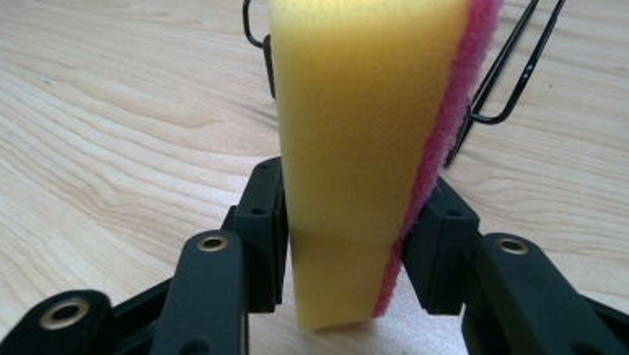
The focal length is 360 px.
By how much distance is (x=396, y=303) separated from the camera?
13.5 centimetres

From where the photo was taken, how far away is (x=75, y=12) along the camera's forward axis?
0.323 meters

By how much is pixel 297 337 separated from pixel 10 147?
200mm

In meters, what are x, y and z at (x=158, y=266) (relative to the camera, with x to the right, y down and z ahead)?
(-0.066, 0.038, 0.149)

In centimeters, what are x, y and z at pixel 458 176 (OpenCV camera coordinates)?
(7.1, 0.0, 17.5)

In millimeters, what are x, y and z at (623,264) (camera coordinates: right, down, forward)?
(124, 35, 142)

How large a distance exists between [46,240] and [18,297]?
0.087 feet

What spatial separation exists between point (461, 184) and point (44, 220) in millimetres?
201

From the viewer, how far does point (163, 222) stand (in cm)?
16.4

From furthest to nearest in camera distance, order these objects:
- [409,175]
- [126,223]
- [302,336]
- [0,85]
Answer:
1. [0,85]
2. [126,223]
3. [302,336]
4. [409,175]

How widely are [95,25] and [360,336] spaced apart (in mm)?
330

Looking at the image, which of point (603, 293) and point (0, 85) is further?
point (0, 85)

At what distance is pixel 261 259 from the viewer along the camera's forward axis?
7.5 cm

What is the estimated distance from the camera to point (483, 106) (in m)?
0.209

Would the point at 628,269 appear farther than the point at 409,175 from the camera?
Yes

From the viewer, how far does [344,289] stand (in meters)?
0.091

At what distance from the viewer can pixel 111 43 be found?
0.280m

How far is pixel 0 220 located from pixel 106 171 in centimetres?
5.1

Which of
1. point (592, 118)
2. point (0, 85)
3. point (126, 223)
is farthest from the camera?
point (0, 85)

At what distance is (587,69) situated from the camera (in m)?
0.230

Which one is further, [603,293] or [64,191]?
[64,191]

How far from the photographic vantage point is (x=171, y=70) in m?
0.249

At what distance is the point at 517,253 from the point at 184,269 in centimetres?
6.1
